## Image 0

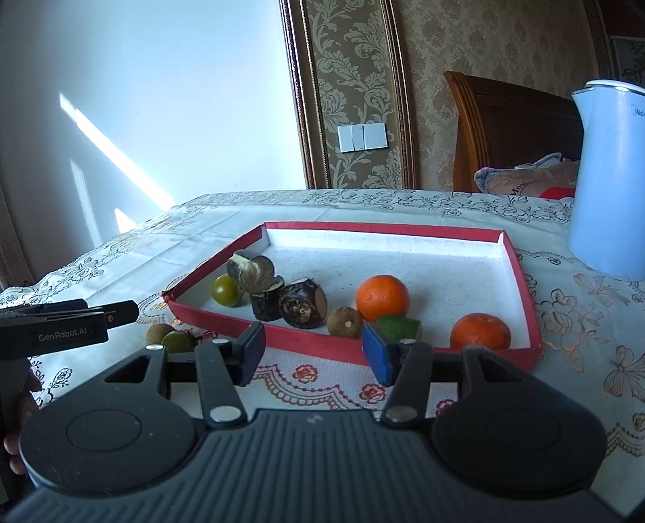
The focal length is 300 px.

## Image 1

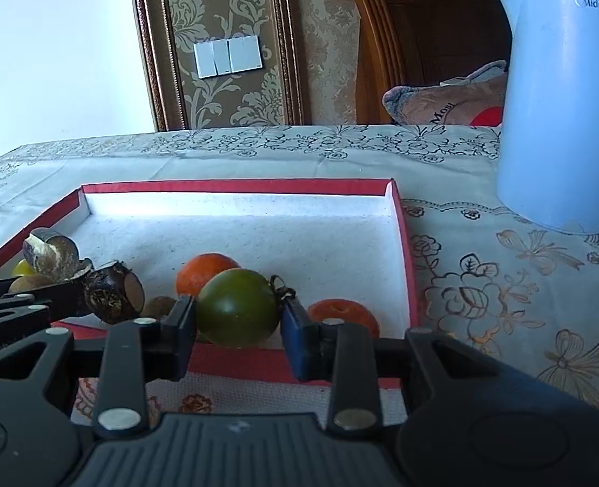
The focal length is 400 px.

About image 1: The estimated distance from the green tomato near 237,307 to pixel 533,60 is 13 inches.
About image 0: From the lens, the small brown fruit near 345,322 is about 9 inches away.
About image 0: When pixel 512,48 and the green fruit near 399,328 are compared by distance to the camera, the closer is the green fruit near 399,328.
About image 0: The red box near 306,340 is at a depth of 8 inches.
